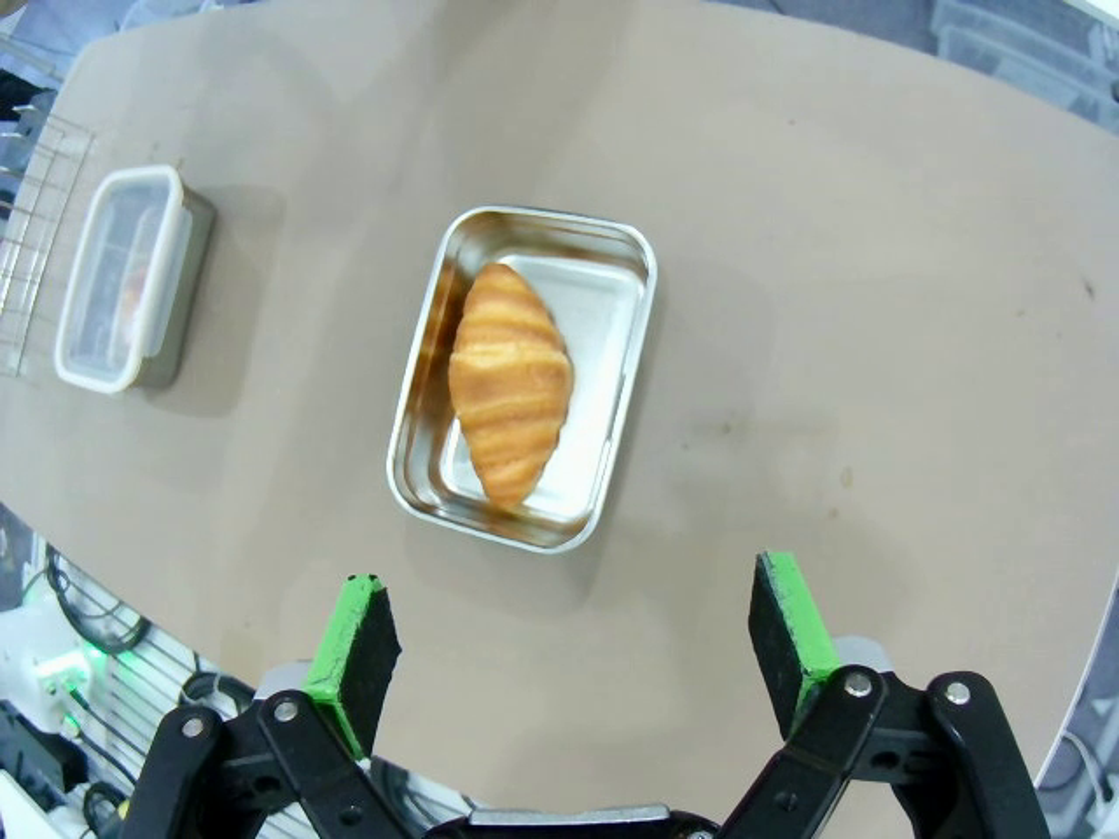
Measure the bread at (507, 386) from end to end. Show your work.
Physical size ≈ 12.1 cm
Opposite edges: (482, 487), (532, 289)
Size in the image = √((532 − 482)² + (487 − 289)²) = 204 px
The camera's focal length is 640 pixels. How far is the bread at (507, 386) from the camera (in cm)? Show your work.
Depth = focal length × physical size / size in the image = 640 × 12.1 / 204 = 38.0 cm
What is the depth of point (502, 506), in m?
0.374
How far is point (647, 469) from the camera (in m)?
0.378
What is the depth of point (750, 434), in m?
0.365
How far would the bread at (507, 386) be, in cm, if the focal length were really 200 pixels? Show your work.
Depth = focal length × physical size / size in the image = 200 × 12.1 / 204 = 11.9 cm
